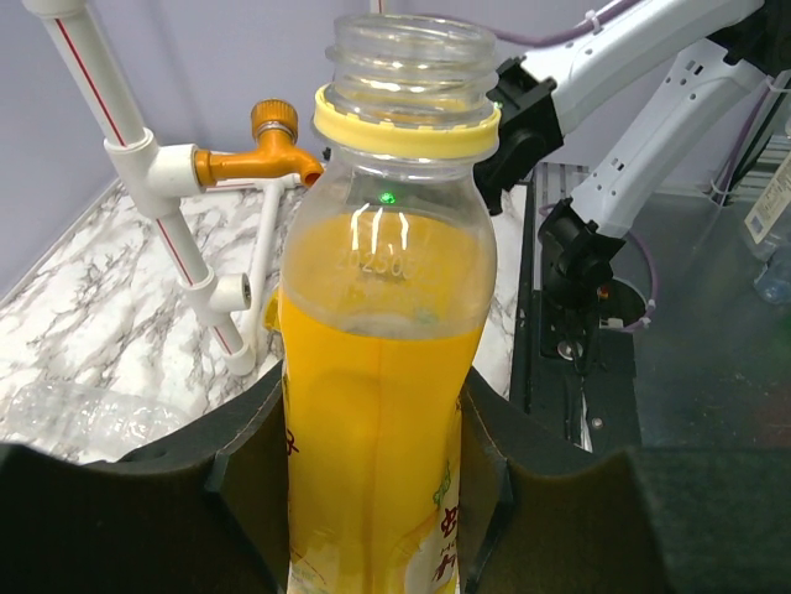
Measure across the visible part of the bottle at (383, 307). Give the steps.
Actual span ≈ 3.9 cm
Edges: (278, 294), (483, 321)
Span in the image = sqrt((483 - 278)^2 + (321 - 294)^2) = 207 px
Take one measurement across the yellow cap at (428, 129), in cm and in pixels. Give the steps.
Actual span ≈ 2.9 cm
Edges: (314, 116), (497, 138)
Span in the image = sqrt((497 - 314)^2 + (138 - 116)^2) = 184 px
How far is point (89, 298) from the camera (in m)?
0.682
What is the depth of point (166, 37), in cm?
80.5
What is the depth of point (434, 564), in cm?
11.1
